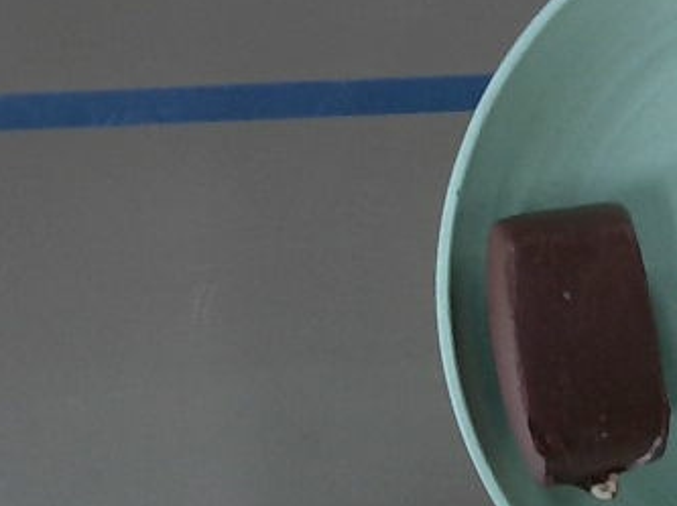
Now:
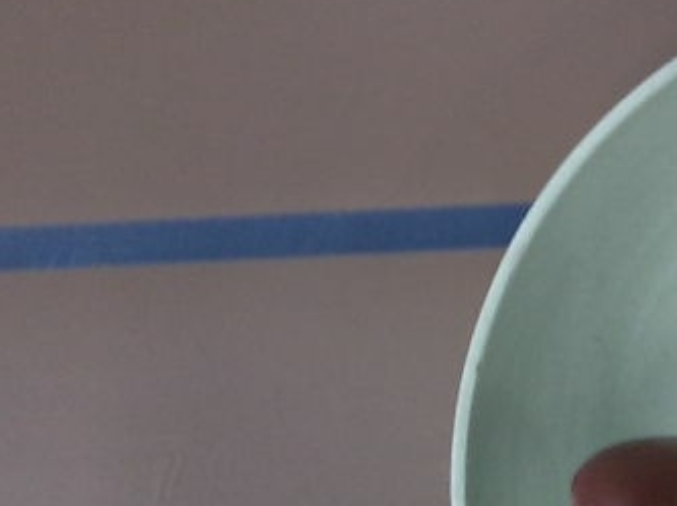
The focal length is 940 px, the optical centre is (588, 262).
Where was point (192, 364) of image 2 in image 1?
[225, 205]
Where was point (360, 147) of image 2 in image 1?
[363, 28]
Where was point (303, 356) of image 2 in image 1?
[316, 199]
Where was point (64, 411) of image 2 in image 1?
[119, 243]
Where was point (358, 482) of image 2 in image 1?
[361, 301]
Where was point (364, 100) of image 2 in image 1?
out of view
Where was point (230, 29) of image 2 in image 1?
out of view
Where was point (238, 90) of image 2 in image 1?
out of view
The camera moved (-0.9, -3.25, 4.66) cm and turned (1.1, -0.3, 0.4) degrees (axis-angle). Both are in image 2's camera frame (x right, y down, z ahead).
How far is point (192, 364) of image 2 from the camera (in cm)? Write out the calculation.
In image 1: (225, 205)
Lens distortion: small
Corrected for the turn = (225, 205) rotated by (-1.1, 0.3, -0.4) degrees = (231, 226)
Shift in y = 226 − 364 = -138 px
Pixels from centre = 226 − 262 = -36 px
Depth = (focal length × move down − pixels from centre × move ahead) ÷ shift = (940 × (-3.25) − (-36) × 4.66) ÷ (-138) = (-3055 − (-167.76)) ÷ (-138) = -2887.24 ÷ (-138) = 20.9 cm
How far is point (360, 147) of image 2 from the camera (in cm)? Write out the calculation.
In image 1: (363, 28)
Lens distortion: small
Corrected for the turn = (363, 28) rotated by (-1.1, 0.3, -0.4) degrees = (368, 49)
Shift in y = 49 − 147 = -98 px
Pixels from centre = 49 − 262 = -213 px
Depth = (focal length × move down − pixels from centre × move ahead) ÷ shift = (940 × (-3.25) − (-213) × 4.66) ÷ (-98) = (-3055 − (-992.58)) ÷ (-98) = -2062.42 ÷ (-98) = 21.0 cm
